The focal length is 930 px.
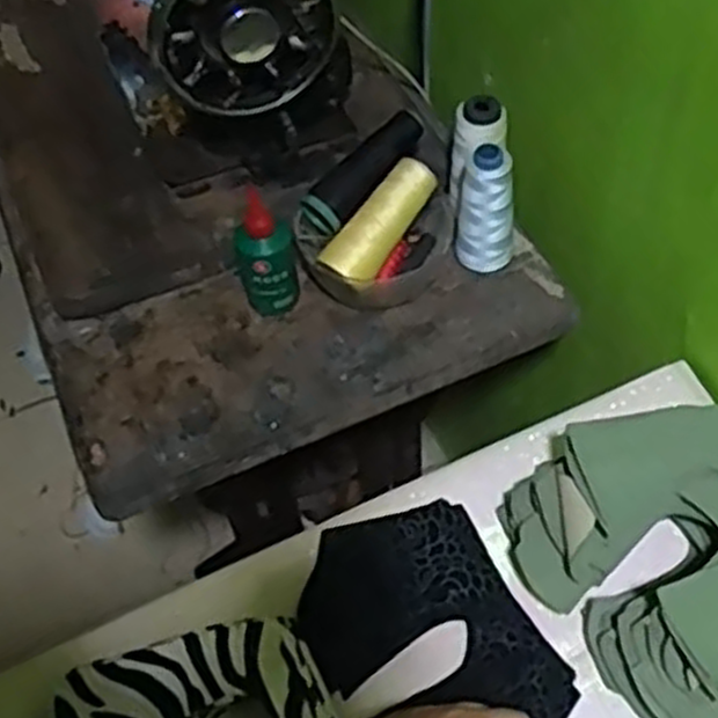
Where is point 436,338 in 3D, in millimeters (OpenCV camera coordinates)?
(62, -17, 721)

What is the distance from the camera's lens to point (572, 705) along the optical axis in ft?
1.802

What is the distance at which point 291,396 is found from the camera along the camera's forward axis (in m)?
0.702

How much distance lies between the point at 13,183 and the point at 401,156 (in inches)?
13.52

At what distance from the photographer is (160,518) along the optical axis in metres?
1.403

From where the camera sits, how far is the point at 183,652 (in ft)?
1.788

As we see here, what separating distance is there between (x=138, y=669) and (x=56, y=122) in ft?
1.721

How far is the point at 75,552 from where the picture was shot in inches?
56.61

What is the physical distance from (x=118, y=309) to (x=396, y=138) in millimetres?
256

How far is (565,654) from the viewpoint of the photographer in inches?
22.36

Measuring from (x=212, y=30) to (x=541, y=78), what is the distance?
10.49 inches

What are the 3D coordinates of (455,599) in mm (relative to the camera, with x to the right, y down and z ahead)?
(63, 150, 586)

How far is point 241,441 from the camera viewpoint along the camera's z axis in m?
0.685

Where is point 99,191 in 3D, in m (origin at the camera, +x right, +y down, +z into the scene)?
(-0.215, -0.143, 0.810)

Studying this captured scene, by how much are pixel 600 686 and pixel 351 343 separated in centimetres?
30.8

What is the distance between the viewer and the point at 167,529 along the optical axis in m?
1.396

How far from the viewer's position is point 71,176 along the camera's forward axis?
81.9cm
